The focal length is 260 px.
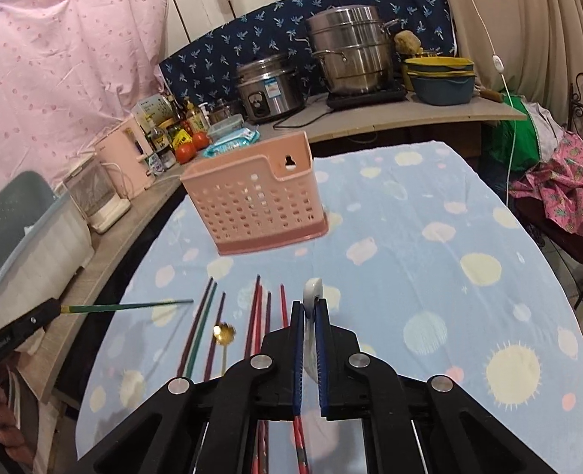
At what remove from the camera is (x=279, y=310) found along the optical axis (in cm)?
31.4

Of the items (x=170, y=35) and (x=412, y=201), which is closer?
(x=412, y=201)

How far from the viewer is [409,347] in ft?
0.741

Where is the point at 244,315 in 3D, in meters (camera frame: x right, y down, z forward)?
(-0.061, 0.099, 0.325)

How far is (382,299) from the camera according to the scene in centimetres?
27.9

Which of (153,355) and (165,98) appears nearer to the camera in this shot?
(153,355)

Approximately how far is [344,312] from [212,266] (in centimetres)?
23.5

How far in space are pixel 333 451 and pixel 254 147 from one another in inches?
15.40

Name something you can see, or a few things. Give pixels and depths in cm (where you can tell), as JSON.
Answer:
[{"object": "blue dotted tablecloth", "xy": [436, 255], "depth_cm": 29.5}, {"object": "rice cooker", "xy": [267, 88], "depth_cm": 89.4}, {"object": "green chopstick", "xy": [127, 306]}, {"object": "gold spoon", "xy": [224, 335], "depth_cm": 29.9}, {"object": "pink appliance", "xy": [124, 152], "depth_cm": 71.6}, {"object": "white spoon", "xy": [311, 294]}]

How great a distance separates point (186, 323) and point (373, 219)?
0.314m

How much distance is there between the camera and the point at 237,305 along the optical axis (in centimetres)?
34.1

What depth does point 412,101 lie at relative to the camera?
74.8 centimetres

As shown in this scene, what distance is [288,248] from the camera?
394 millimetres

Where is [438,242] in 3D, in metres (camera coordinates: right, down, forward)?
(0.191, 0.006, 0.310)

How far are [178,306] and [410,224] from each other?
36.6cm

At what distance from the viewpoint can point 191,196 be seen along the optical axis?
0.373 meters

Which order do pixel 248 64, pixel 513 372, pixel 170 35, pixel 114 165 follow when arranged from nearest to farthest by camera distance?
pixel 513 372, pixel 114 165, pixel 248 64, pixel 170 35

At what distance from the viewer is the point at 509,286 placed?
0.224 m
